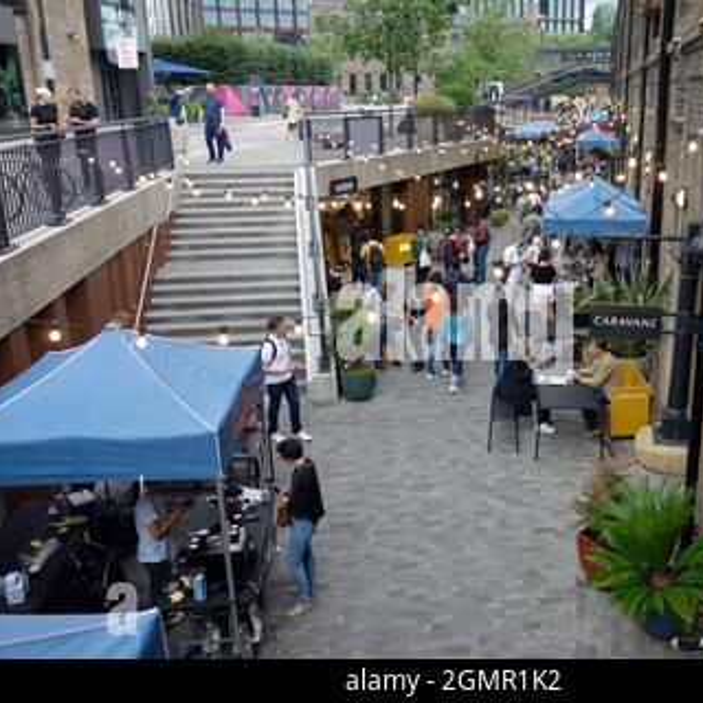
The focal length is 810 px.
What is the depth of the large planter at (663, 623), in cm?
684.4
